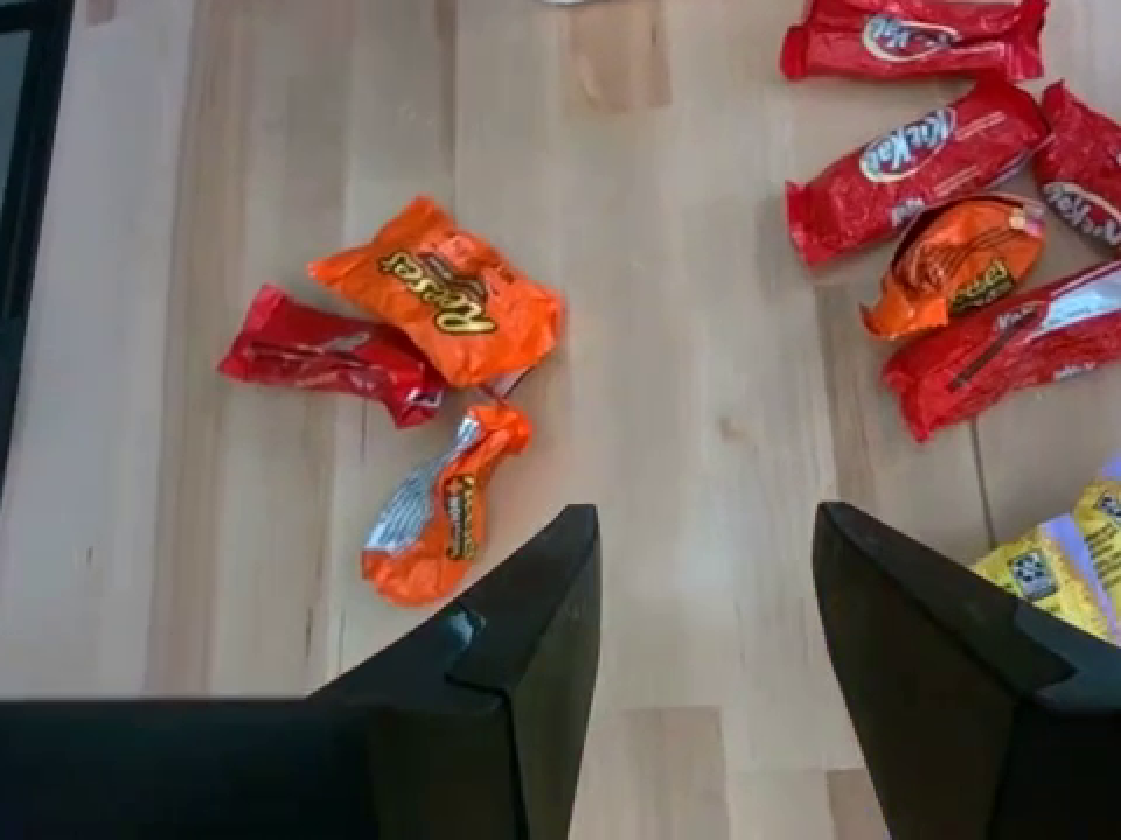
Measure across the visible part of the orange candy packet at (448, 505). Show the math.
Physical size ≈ 7.5 cm
Endpoints: (386, 595), (515, 409)
Apparent size = √((515 − 386)² + (595 − 409)²) = 226 px
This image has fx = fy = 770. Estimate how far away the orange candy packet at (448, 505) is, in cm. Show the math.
Depth = focal length × physical size / apparent size = 770 × 7.5 / 226 = 25.6 cm
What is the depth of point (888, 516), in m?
0.24
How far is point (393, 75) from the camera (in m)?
0.31
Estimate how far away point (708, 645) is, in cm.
24.1
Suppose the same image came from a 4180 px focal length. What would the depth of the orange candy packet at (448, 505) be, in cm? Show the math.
Depth = focal length × physical size / apparent size = 4180 × 7.5 / 226 = 138.7 cm
